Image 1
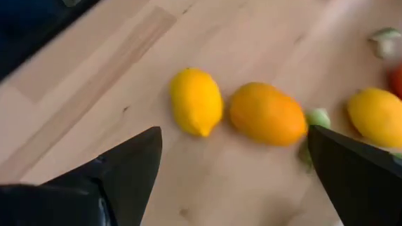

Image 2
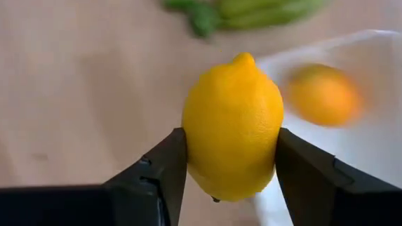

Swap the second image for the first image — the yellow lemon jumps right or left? left
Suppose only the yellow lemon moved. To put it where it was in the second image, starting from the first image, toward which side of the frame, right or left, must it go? right
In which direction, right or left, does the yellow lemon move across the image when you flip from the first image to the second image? right
